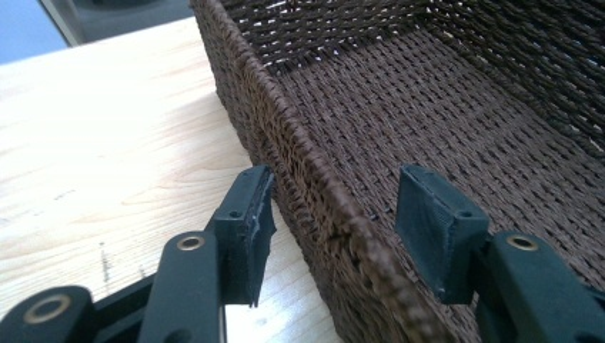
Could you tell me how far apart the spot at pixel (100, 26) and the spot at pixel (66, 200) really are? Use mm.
1608 mm
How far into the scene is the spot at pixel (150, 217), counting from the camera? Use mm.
218 mm
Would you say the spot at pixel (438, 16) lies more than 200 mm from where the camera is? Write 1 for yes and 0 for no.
1
